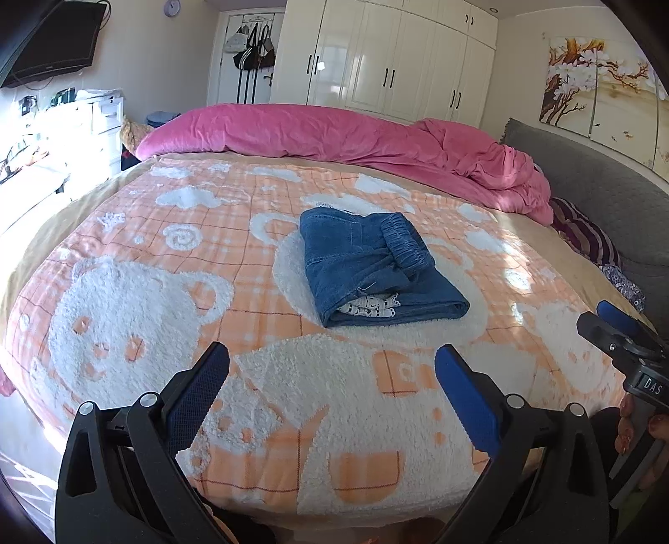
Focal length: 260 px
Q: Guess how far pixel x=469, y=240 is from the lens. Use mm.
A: 500 millimeters
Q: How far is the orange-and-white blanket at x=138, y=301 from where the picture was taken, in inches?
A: 8.4 inches
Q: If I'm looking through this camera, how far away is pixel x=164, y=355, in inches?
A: 7.2 inches
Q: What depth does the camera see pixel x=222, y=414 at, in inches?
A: 6.4 inches
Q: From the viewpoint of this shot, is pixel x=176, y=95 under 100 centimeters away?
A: No
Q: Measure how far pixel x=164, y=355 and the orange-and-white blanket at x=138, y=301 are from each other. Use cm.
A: 7.7 centimeters
